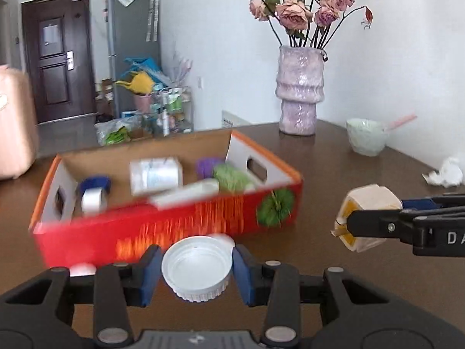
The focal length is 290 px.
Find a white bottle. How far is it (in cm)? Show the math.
Position in the image: (156, 175)
Endpoints: (129, 178), (182, 173)
Apparent size = sqrt((182 - 129)^2 + (178 - 173)^2) = 53 px
Real size ≈ 8.3 cm
Depth = focal length * real size / apparent size = 290 * 8.3 / 53 = 45.4 cm
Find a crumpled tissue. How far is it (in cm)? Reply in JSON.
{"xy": [444, 173], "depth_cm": 44.1}
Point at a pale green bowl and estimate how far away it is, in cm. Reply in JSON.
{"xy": [366, 136], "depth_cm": 56.6}
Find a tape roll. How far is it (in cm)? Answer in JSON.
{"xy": [93, 198], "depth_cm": 36.7}
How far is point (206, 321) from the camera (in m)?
0.24
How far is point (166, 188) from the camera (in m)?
0.45
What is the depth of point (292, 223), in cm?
37.0
